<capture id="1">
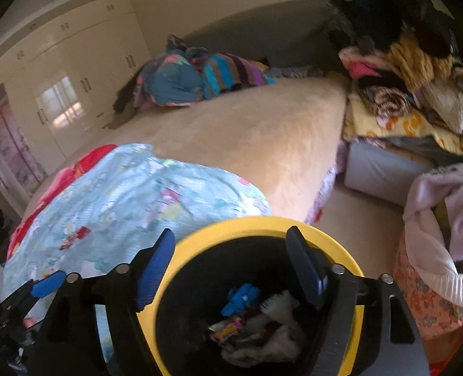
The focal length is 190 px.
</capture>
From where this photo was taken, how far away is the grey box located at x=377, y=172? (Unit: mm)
approximately 597 millimetres

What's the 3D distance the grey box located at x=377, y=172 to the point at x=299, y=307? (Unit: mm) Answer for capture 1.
approximately 647 millimetres

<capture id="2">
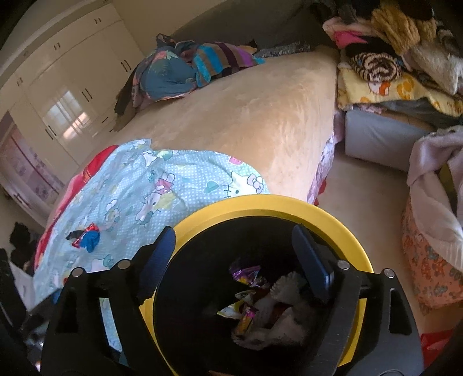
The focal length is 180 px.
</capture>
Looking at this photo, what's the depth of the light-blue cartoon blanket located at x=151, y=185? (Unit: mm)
approximately 348 millimetres

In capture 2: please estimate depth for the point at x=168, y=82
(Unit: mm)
approximately 860 millimetres

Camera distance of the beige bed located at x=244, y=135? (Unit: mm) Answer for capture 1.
approximately 513 millimetres

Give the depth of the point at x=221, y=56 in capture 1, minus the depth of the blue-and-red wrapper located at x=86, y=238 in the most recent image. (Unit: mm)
676 millimetres

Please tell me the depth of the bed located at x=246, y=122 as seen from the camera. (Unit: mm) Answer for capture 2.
approximately 411 millimetres

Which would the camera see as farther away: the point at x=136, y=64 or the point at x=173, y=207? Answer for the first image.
the point at x=136, y=64

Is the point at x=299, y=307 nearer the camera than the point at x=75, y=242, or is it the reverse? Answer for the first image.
the point at x=299, y=307

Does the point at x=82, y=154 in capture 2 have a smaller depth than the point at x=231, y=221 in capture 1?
no

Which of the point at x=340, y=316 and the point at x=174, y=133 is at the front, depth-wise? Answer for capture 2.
the point at x=340, y=316

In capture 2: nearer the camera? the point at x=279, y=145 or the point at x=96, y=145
the point at x=279, y=145

